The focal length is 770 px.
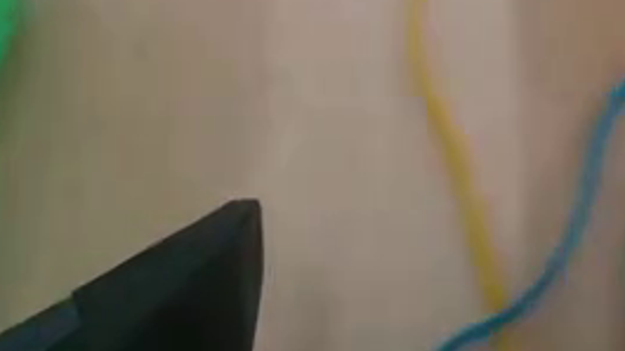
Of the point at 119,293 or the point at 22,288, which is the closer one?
the point at 119,293

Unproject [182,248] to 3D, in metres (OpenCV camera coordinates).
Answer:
(-0.015, 0.008, 0.092)

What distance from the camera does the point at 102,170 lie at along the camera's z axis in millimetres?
145

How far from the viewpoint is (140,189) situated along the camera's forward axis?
0.14 m

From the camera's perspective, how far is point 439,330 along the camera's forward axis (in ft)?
0.41

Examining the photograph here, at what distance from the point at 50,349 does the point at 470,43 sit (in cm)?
9.5

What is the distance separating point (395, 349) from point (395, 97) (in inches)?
1.74

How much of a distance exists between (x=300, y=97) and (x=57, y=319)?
0.248ft

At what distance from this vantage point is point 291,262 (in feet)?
0.43

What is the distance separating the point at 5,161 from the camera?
5.87 inches

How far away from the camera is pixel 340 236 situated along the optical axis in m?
0.13

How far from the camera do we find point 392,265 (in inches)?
5.06

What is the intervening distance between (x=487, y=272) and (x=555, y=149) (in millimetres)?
25

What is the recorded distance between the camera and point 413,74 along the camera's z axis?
138mm

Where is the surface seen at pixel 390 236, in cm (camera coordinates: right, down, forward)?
(1.3, 1.0, 13.0)

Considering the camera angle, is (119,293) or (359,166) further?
(359,166)
